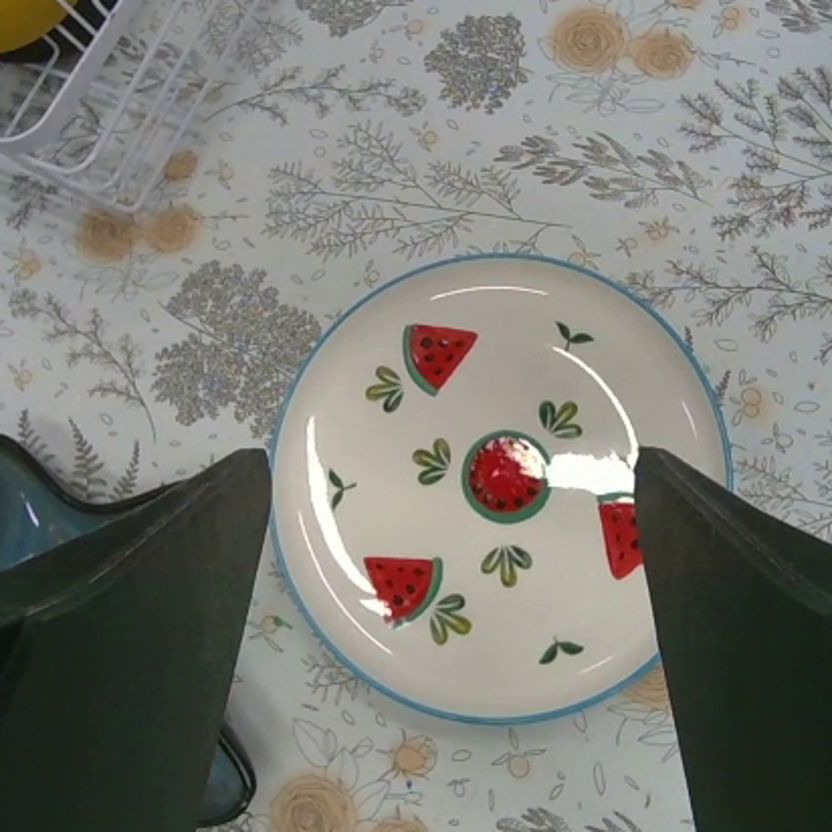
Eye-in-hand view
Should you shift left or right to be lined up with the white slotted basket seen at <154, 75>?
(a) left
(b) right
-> (a) left
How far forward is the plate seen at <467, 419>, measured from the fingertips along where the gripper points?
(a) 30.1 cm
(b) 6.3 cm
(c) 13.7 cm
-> (c) 13.7 cm
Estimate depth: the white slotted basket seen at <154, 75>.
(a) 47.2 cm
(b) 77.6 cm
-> (a) 47.2 cm
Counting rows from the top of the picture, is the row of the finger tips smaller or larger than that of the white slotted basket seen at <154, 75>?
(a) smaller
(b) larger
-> (b) larger
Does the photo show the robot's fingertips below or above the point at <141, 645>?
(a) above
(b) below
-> (a) above
